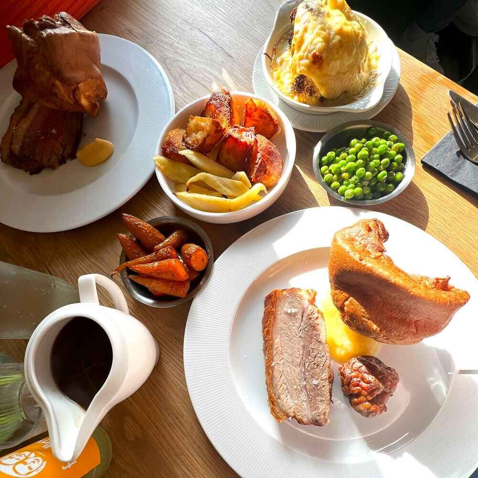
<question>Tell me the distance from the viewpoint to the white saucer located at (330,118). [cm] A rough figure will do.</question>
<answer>64 cm</answer>
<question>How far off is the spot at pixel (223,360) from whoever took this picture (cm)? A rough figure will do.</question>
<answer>58 cm</answer>
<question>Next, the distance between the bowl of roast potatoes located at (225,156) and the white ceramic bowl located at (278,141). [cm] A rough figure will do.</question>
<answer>6 cm</answer>
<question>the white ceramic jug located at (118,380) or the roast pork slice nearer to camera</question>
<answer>The white ceramic jug</answer>
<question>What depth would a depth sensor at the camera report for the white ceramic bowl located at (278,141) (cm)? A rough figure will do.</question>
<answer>63 cm</answer>
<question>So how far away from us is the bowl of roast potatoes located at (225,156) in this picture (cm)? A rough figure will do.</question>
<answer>60 cm</answer>
